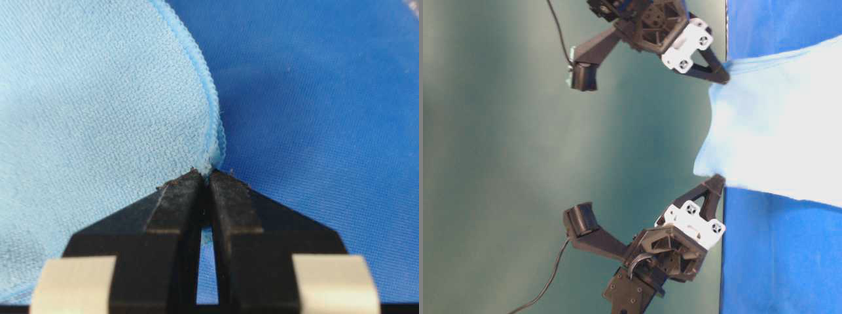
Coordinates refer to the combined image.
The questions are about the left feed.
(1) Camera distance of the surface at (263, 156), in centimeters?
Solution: 21.3 cm
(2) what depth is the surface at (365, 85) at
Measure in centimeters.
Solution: 22.2 cm
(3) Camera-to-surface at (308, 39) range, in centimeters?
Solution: 22.4 cm
